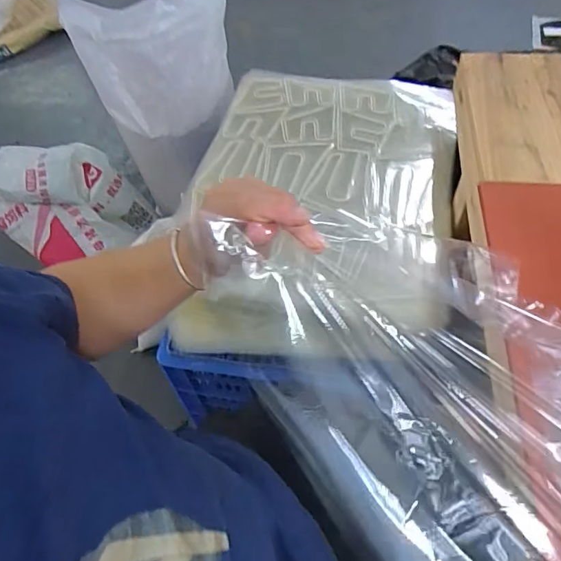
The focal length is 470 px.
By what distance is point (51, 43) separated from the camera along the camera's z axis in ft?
7.881

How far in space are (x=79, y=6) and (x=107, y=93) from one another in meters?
0.195

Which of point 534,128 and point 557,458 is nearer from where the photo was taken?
point 557,458

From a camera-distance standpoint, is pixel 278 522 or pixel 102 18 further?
pixel 102 18

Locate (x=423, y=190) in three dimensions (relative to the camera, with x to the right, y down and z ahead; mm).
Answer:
(243, -154, 785)

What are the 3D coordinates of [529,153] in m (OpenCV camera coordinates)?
(0.342, -0.176, 0.631)

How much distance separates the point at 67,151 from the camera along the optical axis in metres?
1.348

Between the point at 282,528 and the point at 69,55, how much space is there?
260.7 centimetres

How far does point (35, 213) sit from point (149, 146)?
1.208 ft

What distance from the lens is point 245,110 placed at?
966 millimetres

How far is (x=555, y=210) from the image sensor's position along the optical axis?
0.583m

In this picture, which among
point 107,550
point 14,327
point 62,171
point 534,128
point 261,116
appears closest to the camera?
point 107,550

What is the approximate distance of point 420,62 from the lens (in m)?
1.114

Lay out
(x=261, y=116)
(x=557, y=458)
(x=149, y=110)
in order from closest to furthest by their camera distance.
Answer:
(x=557, y=458)
(x=261, y=116)
(x=149, y=110)

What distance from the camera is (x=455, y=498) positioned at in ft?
0.877

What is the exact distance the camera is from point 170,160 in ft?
4.088

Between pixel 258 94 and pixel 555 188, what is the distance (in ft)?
2.083

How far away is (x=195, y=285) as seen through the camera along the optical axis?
38.7 centimetres

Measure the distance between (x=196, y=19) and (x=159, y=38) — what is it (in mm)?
101

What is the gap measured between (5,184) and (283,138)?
2.722 ft

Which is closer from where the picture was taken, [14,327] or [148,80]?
[14,327]

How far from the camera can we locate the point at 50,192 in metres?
1.304

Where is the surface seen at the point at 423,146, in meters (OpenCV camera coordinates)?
(0.262, -0.247, 0.844)
